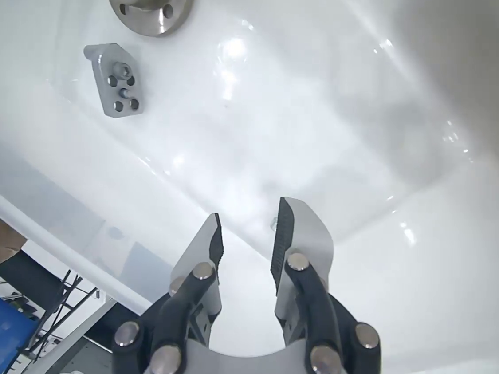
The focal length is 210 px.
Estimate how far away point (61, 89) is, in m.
0.173
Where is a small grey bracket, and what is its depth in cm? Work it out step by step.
Position in the image: (117, 76)
Edge pixels: (96, 85), (137, 71)
Span in pixels = √((137 − 96)² + (85 − 71)²) = 43 px
Real span ≈ 3.1 cm
Depth = focal length × real span / span in pixels = 210 × 3.1 / 43 = 15.1 cm
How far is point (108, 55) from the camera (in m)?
0.131
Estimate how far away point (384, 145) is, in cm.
13.6
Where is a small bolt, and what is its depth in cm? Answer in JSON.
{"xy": [125, 336], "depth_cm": 6.5}
